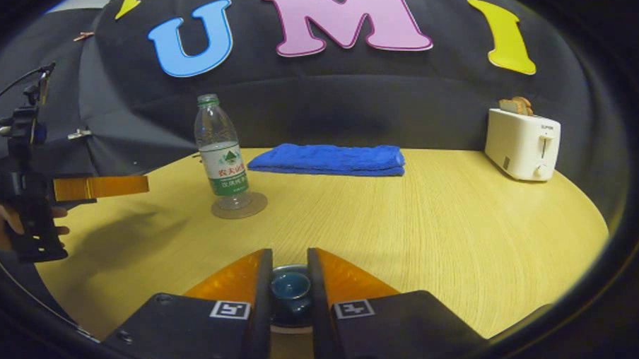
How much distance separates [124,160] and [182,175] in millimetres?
367

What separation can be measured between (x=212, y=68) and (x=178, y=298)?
0.671 meters

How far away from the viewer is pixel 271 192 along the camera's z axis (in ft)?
1.277

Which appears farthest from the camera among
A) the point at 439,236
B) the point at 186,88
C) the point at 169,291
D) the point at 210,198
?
the point at 186,88

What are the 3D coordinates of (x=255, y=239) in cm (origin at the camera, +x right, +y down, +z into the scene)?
(-8.0, 8.9, 25.7)

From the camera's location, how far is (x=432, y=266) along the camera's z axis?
186 mm

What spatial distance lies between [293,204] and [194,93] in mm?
550

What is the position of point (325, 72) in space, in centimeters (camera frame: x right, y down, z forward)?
(2.6, -30.6, 47.6)

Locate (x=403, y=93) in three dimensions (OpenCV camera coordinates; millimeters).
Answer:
(225, -245, 470)

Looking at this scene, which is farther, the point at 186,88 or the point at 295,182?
the point at 186,88

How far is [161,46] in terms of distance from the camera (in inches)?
15.92

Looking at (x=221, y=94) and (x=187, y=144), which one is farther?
(x=187, y=144)

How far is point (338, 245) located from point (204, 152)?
0.246 m

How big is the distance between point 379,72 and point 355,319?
543 mm

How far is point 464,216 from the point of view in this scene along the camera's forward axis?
259 millimetres

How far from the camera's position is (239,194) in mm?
334

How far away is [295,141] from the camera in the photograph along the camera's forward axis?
634 millimetres

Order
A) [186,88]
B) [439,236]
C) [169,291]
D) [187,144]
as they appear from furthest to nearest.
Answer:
[187,144] → [186,88] → [439,236] → [169,291]

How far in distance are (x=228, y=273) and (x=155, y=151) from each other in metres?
0.803

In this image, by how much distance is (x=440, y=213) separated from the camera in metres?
0.276

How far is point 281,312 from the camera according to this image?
0.297ft

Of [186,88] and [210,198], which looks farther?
[186,88]

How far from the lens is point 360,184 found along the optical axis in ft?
1.297
